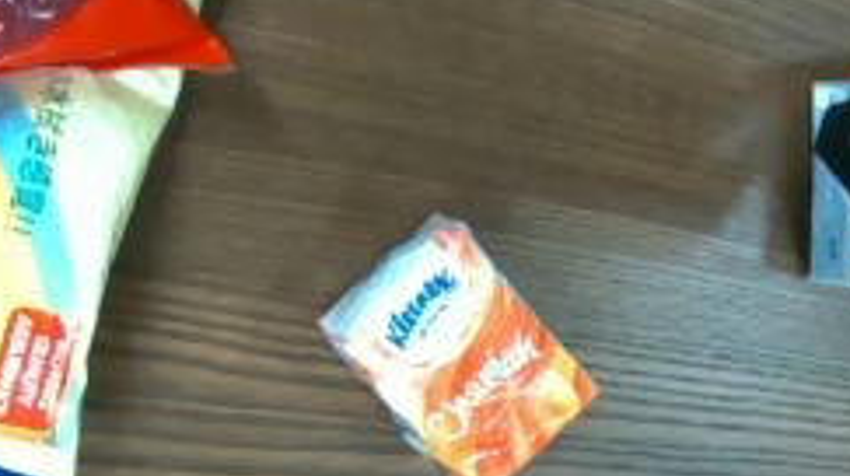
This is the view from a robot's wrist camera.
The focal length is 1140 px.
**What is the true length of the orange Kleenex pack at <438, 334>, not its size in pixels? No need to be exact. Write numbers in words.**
Seventy-four millimetres

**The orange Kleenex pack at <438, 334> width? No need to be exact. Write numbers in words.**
Fifty millimetres

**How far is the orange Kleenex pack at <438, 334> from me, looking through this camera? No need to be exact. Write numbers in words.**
Three hundred thirty millimetres

